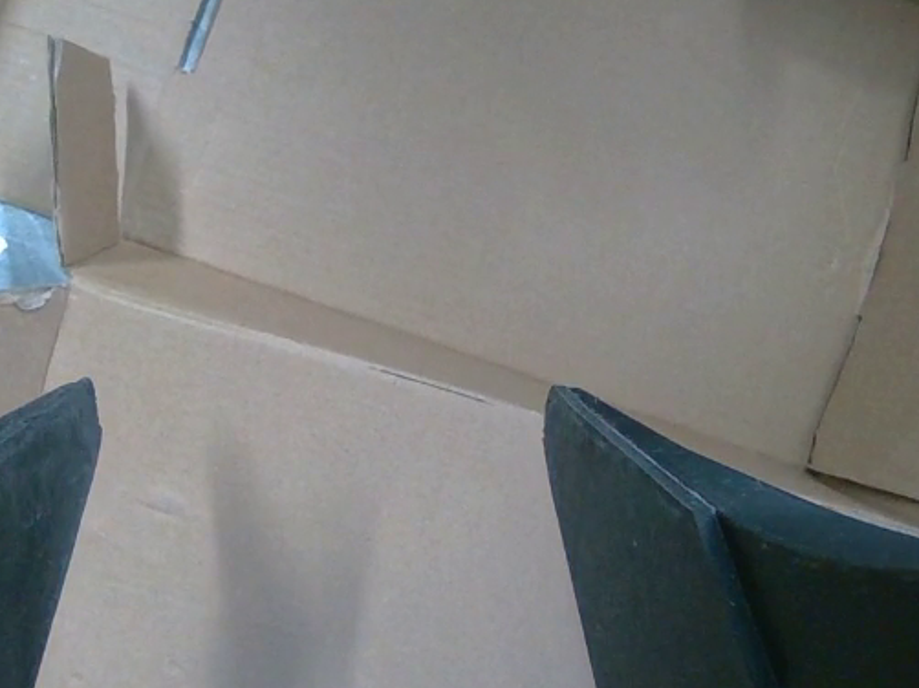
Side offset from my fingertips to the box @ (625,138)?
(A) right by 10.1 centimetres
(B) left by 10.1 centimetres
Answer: (A) right by 10.1 centimetres
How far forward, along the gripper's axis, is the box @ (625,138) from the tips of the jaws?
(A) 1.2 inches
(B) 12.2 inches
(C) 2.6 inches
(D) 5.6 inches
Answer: (D) 5.6 inches
